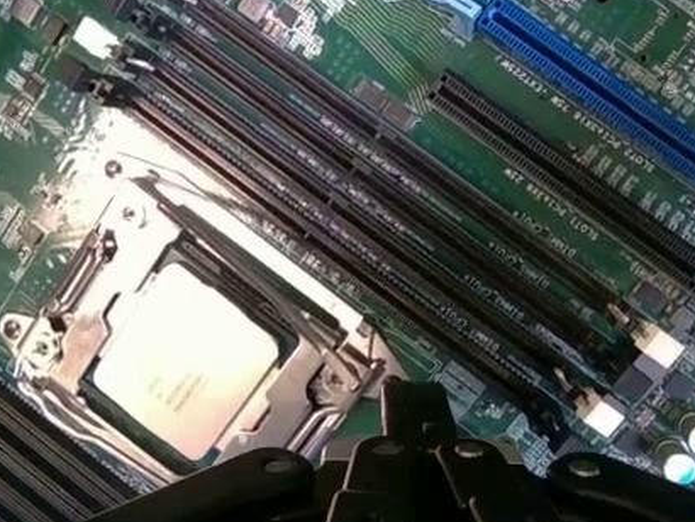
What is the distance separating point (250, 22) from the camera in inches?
6.60

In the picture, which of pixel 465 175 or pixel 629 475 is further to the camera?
pixel 465 175

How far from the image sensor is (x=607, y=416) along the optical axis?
149 mm

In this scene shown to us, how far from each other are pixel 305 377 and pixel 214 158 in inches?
2.38

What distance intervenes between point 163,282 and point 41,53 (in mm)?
72

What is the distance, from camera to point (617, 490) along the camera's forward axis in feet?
0.327

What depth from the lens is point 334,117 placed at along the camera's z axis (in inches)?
6.50

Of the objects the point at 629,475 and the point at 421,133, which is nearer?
the point at 629,475

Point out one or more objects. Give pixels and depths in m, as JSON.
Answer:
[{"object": "cpu", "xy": [183, 358], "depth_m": 0.176}]

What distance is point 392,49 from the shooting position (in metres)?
0.163

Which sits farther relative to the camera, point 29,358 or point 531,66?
point 29,358

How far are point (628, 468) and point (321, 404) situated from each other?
8.6 cm

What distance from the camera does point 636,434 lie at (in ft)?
0.546

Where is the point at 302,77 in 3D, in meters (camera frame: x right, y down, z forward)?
(-0.011, -0.046, 0.163)

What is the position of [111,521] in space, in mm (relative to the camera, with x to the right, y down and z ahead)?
(-32, 35, 91)

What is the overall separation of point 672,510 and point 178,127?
0.137m

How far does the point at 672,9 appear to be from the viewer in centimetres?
15.0

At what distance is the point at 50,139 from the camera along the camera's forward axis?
0.598 feet
